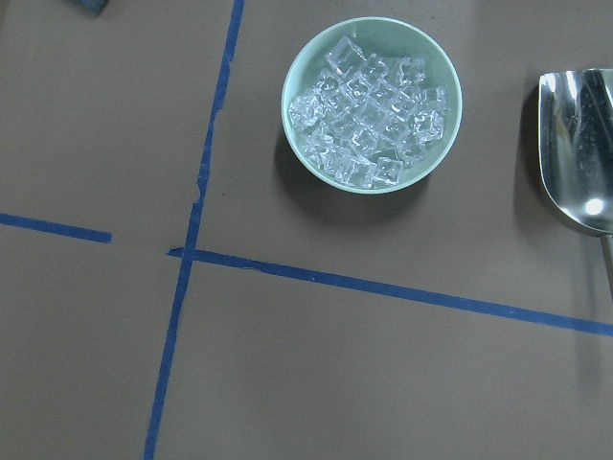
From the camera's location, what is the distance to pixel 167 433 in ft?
1.27

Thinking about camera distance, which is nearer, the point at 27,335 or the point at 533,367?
the point at 533,367

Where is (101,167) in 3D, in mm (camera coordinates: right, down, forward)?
(-188, -56, 402)

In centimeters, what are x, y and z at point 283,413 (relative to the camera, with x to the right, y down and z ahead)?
(-2.1, 15.9, 38.2)

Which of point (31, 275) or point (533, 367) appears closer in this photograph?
point (533, 367)

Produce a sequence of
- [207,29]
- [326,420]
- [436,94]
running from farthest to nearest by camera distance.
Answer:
[207,29] > [326,420] > [436,94]

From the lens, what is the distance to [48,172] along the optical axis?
0.41m

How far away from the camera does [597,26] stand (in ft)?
1.26

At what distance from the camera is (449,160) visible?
1.263 ft

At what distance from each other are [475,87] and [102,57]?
33.9 cm

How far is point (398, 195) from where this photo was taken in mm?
386

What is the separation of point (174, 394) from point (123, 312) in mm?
85

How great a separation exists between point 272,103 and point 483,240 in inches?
8.66

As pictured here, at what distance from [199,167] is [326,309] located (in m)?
0.17

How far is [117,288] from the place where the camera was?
0.40 meters

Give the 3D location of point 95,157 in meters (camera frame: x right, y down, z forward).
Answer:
(-0.193, -0.065, 0.403)

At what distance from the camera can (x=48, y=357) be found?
39.6cm

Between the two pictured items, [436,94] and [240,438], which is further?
[240,438]

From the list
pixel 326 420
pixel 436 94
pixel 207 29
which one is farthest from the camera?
pixel 207 29

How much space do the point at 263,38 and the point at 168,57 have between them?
0.09 metres

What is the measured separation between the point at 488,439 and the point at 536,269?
0.15 metres

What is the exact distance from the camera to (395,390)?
1.237 feet

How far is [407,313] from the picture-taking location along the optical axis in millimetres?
380
